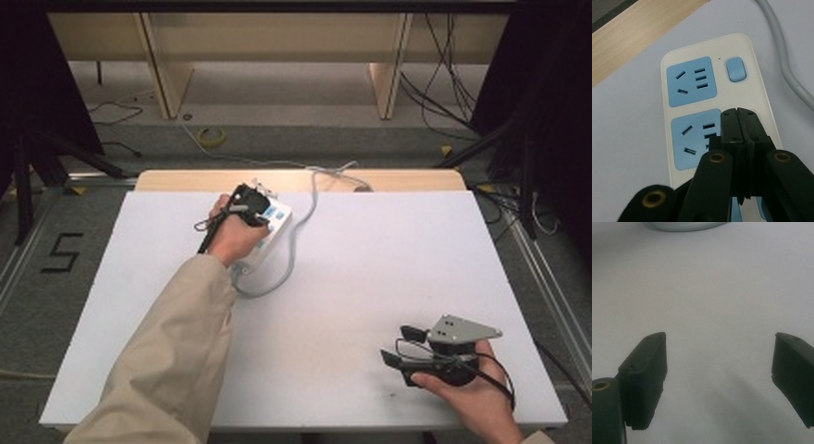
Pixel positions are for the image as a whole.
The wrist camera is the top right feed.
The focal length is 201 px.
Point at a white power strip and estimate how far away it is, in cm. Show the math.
Location: (719, 106)
Edge pixels: (665, 121), (765, 91)
Size in the image = sqrt((765 - 665)^2 + (121 - 91)^2) = 104 px
True size: about 6.9 cm
Depth = focal length * true size / size in the image = 201 * 6.9 / 104 = 13.3 cm
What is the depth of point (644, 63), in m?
0.20
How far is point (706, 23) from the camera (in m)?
0.20
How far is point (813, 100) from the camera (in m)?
0.14
